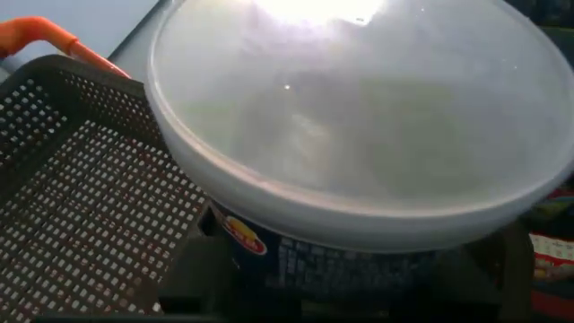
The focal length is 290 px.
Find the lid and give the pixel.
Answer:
(359, 117)

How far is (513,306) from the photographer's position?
190mm

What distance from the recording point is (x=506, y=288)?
194 millimetres

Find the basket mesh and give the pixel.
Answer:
(72, 224)

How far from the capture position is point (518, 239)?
7.89 inches
